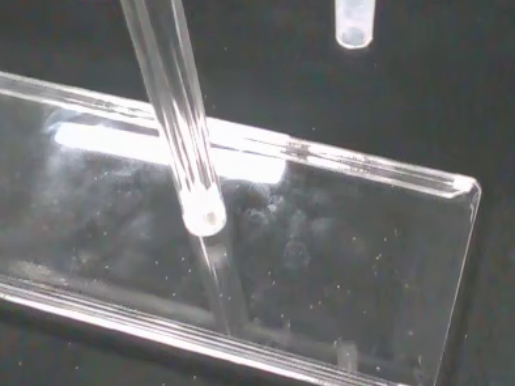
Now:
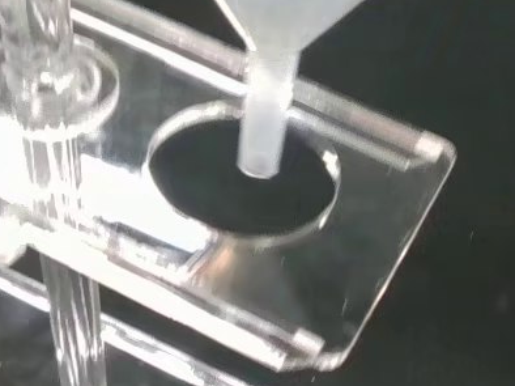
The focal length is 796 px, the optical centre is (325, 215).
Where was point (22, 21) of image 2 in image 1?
out of view
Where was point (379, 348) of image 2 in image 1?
[485, 89]
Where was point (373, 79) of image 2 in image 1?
out of view
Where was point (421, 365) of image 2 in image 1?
out of view
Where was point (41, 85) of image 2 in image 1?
out of view
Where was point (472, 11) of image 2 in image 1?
out of view
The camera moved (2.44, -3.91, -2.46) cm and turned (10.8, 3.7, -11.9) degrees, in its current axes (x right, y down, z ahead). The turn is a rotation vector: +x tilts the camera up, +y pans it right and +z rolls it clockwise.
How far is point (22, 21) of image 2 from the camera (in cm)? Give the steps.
Same point in image 1: out of view, so can't triangulate
Depth ≈ 17.7 cm
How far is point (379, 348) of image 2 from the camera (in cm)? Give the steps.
Same point in image 1: (485, 89)
Lens distortion: small
With the camera's turn undone = (485, 89) rotated by (-10.8, -3.7, 11.9) degrees = (438, 269)
Parallax in y = 269 - 348 = -79 px
Pixels from centre = 269 - 215 = 54 px
Depth = (focal length × move down - pixels from centre × move ahead) / parallax = (796 × (-3.91) - 54 × (-2.46)) / (-79) = (-3112.36 - (-132.84)) / (-79) = -2979.52 / (-79) = 37.7 cm
